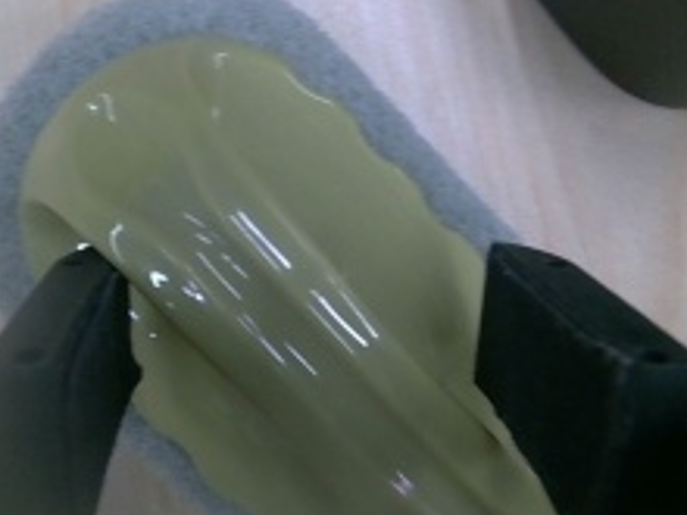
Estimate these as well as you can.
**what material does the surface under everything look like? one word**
wood

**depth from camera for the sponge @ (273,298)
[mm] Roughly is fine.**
94 mm

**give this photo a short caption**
gripper over a glossy green item

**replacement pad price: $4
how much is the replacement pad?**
$4

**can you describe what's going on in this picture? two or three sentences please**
two dark gripper fingers reach in from the left and right edges around a shiny, wrinkled, olive-green item. it's lying on a grey, rounded, felt-like or spongy piece, on a pale wood-grain surface. part of another dark object shows in the top right corner.

